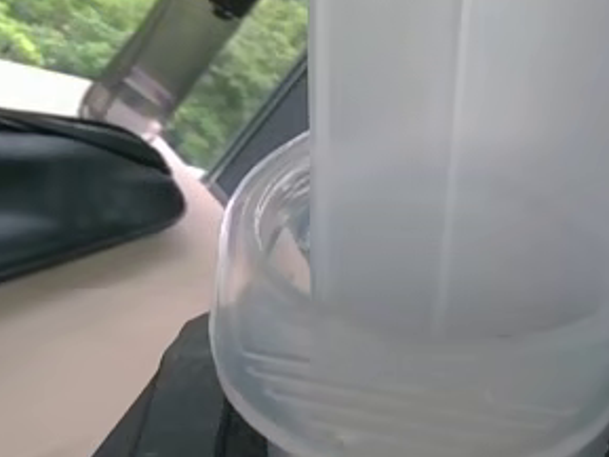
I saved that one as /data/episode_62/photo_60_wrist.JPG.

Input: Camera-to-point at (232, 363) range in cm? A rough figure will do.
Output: 7
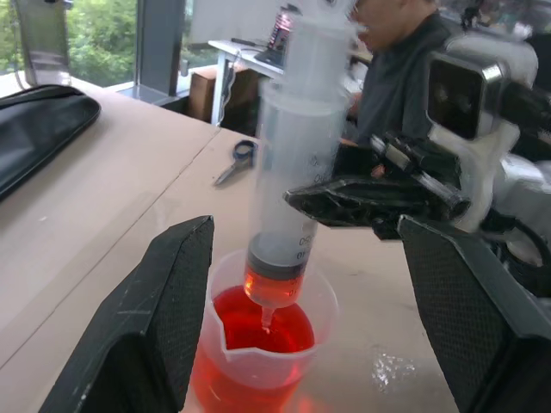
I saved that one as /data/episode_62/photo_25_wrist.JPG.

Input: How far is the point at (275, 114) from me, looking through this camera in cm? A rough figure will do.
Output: 15
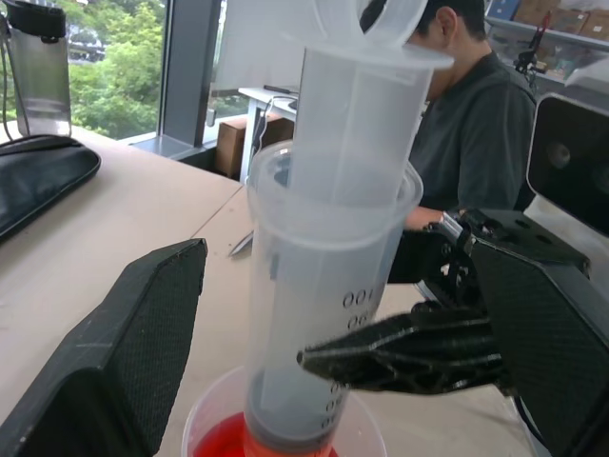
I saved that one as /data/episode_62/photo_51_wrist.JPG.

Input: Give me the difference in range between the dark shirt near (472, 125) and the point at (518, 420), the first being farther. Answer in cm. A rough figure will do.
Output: 47
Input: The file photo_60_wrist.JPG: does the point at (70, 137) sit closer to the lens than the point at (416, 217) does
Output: nope
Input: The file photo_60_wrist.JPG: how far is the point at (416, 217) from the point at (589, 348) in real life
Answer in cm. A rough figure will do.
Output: 2
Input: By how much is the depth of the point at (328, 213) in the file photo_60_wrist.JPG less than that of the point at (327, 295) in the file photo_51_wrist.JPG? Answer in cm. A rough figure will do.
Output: 4
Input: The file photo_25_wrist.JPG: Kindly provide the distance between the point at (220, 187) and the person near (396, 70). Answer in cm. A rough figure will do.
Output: 64
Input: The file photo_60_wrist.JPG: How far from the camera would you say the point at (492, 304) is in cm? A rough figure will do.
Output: 7
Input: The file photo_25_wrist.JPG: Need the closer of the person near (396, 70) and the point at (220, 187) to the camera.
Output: point at (220, 187)
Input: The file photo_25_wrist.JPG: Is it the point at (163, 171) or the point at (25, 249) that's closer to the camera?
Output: point at (25, 249)
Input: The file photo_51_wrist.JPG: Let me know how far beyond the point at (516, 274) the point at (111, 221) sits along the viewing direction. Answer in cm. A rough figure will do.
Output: 32
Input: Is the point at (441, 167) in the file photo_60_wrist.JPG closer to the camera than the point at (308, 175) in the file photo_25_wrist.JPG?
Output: yep
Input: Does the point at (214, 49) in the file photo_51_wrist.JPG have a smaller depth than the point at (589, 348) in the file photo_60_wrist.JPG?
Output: nope
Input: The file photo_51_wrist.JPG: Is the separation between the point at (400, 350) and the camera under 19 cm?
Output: yep
